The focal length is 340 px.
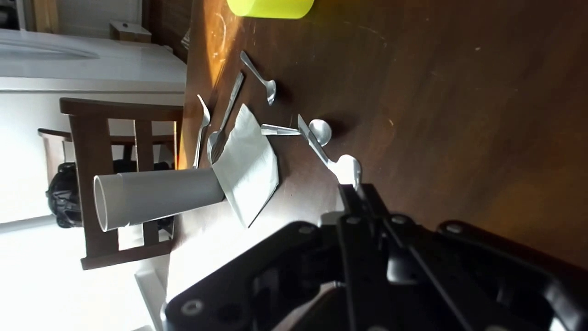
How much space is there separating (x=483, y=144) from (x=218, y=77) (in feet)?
1.487

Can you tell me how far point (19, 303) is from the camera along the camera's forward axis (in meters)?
1.477

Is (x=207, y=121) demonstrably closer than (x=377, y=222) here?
No

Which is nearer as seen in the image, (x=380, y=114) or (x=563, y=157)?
(x=563, y=157)

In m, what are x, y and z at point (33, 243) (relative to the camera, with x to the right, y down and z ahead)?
(-1.333, 0.384, 1.713)

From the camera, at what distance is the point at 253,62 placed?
508 mm

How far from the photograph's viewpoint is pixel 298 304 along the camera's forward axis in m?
0.116

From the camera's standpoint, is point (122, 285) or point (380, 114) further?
point (122, 285)

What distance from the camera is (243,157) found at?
56.4 cm

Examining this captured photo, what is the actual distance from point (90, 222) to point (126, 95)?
3.868 feet

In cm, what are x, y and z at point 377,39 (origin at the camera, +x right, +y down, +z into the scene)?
(8.1, -12.9, 33.7)

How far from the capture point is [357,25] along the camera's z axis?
0.355 m

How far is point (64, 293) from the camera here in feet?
5.135

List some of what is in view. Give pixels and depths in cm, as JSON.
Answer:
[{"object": "grey cup", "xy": [156, 195], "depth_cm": 54.4}, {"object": "spoon", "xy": [319, 131], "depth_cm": 40.8}, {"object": "white napkin", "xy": [250, 170], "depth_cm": 55.1}]

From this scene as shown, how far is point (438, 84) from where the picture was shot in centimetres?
29.7

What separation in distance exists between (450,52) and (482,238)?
0.219m

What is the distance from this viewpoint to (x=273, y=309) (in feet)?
0.346

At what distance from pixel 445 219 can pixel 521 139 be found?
0.094 metres
